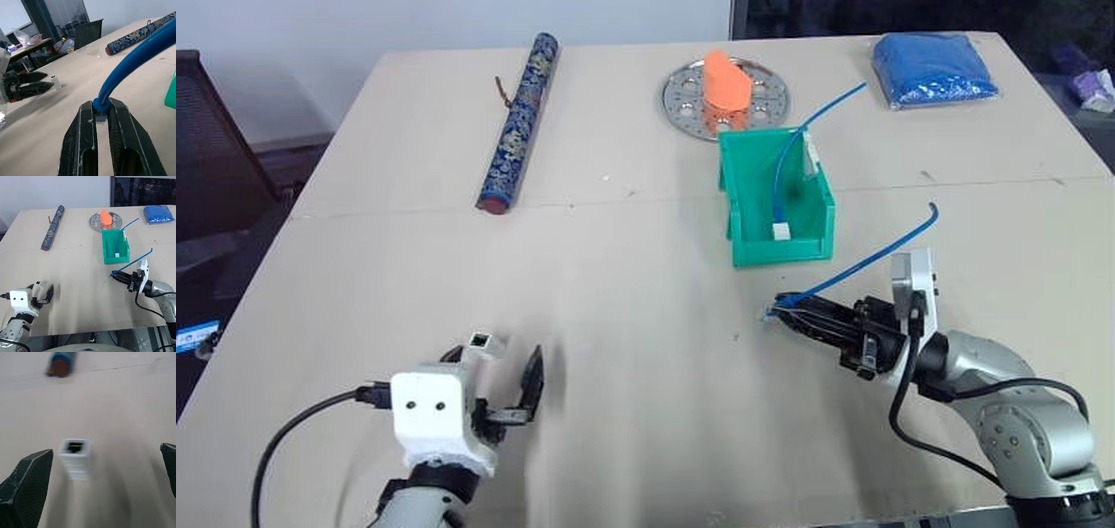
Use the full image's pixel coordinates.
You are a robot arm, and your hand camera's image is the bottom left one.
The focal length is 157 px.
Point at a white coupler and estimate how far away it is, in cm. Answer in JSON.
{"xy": [75, 457], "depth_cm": 10.3}
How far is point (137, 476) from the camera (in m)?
0.118
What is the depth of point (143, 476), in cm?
11.8
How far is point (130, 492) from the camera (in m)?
0.111
